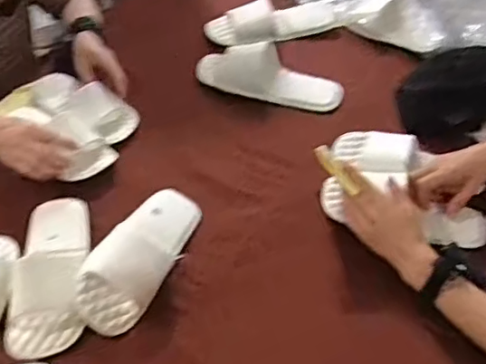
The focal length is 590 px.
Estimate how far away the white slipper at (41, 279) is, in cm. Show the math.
Edge pixels: (54, 199), (42, 358)
True size across the view ≈ 21.7 cm
Size in the image = √((54 - 42)² + (358 - 199)²) = 159 px
Depth = focal length × true size / size in the image = 590 × 21.7 / 159 = 80.5 cm
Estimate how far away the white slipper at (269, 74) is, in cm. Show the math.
Edge pixels: (199, 60), (344, 93)
True size across the view ≈ 27.9 cm
Size in the image = √((344 - 199)² + (93 - 60)²) = 149 px
Depth = focal length × true size / size in the image = 590 × 27.9 / 149 = 110.5 cm
